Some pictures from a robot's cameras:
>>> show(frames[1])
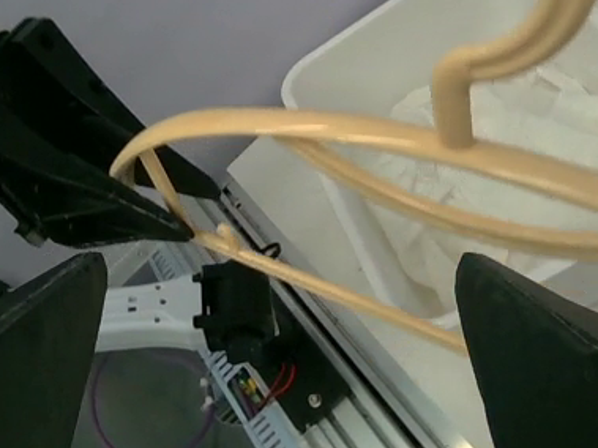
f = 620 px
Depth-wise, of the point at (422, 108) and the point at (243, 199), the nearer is the point at (422, 108).
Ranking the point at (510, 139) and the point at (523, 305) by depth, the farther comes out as the point at (510, 139).
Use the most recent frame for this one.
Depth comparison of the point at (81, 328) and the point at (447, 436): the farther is the point at (447, 436).
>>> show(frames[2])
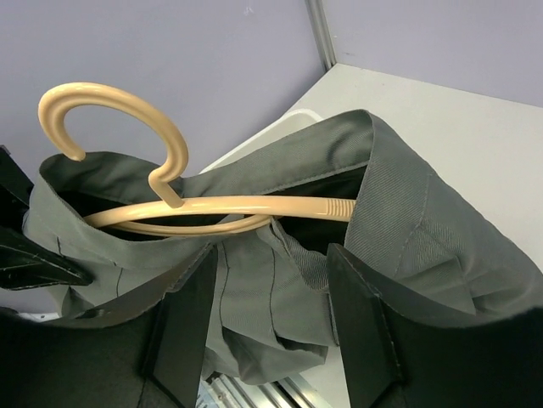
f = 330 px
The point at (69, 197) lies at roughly 0.254 m from the camera.
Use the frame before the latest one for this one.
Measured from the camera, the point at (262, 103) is 0.895 m away.
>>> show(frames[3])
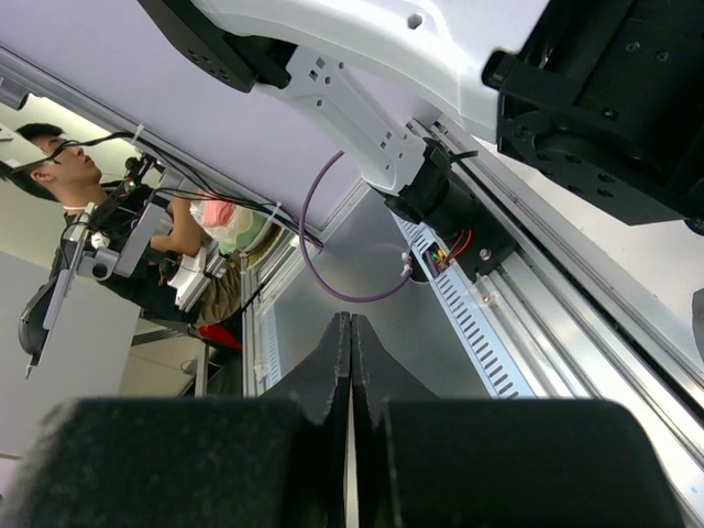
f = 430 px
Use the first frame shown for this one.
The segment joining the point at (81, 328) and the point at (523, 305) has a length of 0.089 m.
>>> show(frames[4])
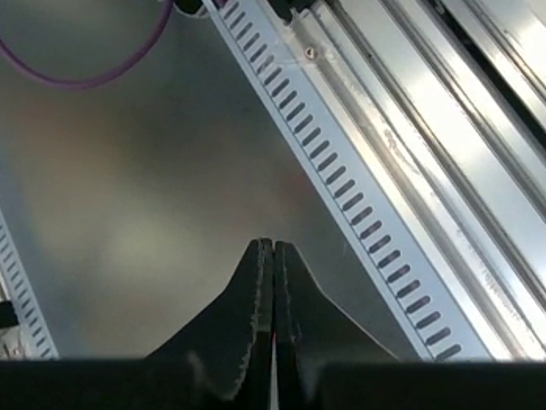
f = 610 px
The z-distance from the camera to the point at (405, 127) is 0.379 m.
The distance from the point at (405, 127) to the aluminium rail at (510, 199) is 0.077 m.
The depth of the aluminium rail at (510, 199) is 0.344 m.
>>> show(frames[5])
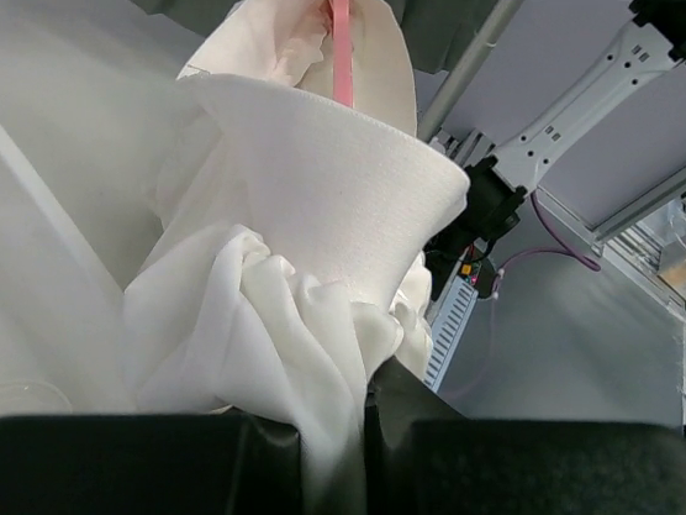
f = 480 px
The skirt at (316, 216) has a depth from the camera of 0.106 m.
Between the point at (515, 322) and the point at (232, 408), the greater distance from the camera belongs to the point at (515, 322).
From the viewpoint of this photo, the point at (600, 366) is 0.684 m away.
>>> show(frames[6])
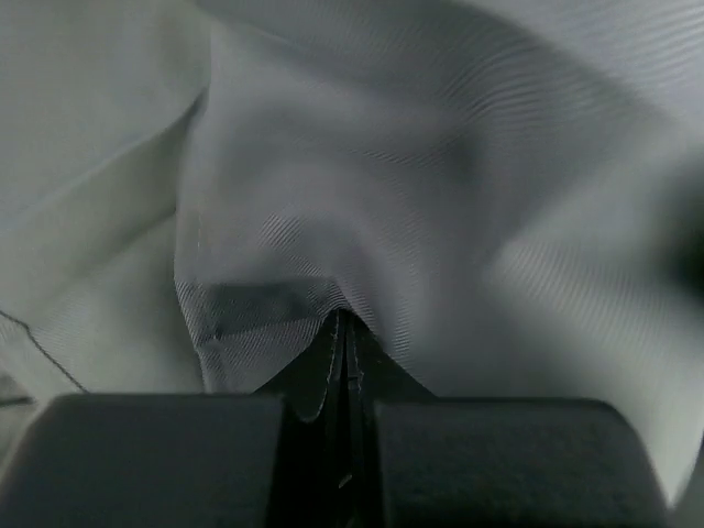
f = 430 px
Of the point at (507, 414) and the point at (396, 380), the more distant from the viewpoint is the point at (396, 380).
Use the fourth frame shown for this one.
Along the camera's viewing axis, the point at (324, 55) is 0.410 m out.
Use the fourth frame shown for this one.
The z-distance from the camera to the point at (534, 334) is 0.341 m.
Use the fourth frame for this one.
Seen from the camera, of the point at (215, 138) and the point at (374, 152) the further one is the point at (215, 138).
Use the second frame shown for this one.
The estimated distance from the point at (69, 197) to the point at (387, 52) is 0.821 m.
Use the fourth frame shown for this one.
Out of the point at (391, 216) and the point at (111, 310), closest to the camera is the point at (391, 216).
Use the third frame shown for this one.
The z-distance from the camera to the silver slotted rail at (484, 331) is 0.475 m.
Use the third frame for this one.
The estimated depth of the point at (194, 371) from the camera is 3.154 m.
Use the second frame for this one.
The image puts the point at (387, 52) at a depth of 0.831 m.
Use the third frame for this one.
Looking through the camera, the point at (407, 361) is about 0.549 m away.
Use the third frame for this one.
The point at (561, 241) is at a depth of 0.451 m.
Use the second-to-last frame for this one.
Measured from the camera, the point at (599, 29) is 0.697 m away.
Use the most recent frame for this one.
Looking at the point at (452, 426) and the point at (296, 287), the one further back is the point at (296, 287).
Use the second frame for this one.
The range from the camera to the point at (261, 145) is 0.679 m.
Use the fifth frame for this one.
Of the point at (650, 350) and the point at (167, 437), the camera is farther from the point at (650, 350).
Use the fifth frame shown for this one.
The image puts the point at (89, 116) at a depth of 0.530 m.
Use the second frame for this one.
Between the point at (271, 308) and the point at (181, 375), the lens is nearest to the point at (181, 375).
